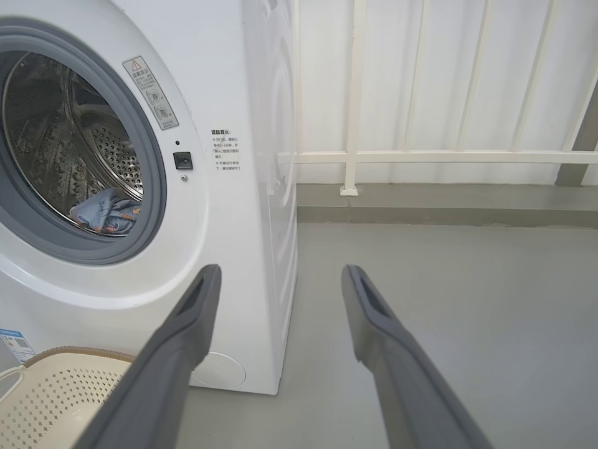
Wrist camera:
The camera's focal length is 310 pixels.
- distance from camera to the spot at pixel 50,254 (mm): 435
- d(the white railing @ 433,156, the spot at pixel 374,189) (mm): 237
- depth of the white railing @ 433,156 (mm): 1108
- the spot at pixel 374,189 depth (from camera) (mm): 1224
